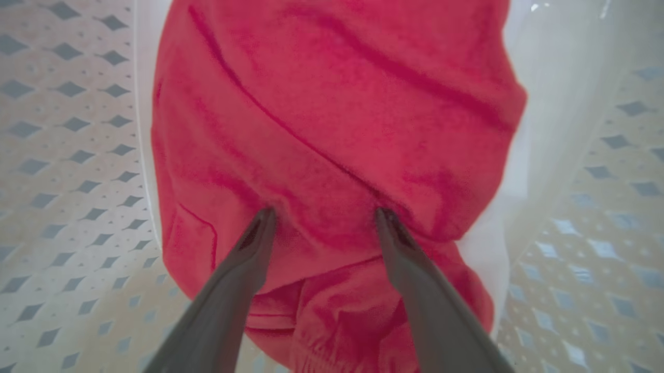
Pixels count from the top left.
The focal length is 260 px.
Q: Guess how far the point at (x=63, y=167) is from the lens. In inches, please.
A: Maybe 3.9 inches.
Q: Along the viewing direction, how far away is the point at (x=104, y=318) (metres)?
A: It's 0.129 metres away.
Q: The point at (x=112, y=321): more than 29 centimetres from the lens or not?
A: No
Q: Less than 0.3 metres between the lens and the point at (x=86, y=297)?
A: Yes
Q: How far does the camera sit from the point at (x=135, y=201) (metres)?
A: Roughly 0.135 metres from the viewpoint.
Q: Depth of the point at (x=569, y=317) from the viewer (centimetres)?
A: The point at (x=569, y=317) sits about 8.1 centimetres away.
